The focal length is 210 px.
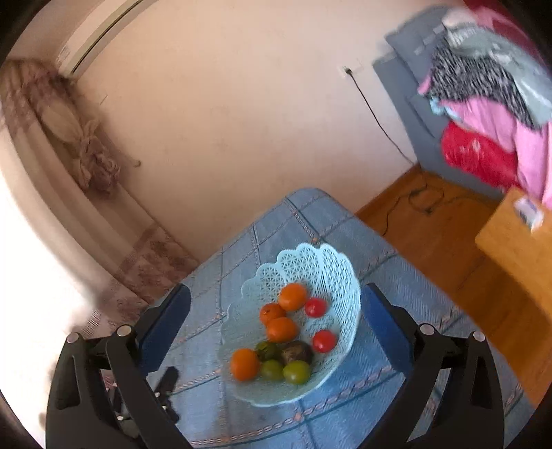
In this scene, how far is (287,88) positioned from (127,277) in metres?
1.26

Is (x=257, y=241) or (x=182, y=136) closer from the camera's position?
(x=257, y=241)

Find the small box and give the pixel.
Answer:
(530, 211)

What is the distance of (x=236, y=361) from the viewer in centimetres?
21.8

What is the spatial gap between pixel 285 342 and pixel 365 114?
1.34 meters

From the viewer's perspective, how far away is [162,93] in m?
0.91

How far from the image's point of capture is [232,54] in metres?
0.88

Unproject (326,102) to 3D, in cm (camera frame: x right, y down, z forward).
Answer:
(30.9, -72.7, 105.8)

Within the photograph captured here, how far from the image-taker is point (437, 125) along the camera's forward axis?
86.9 cm

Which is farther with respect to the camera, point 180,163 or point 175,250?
point 175,250

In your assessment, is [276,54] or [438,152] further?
[438,152]

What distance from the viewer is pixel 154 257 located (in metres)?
1.11

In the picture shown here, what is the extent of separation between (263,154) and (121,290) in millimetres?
997

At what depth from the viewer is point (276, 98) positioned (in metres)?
1.02

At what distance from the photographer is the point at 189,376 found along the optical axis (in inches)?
12.25

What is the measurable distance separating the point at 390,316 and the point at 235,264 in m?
0.47

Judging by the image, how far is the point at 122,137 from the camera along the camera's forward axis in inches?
37.73

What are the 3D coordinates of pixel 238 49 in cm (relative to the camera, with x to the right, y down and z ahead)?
(-19.9, -98.9, 86.9)
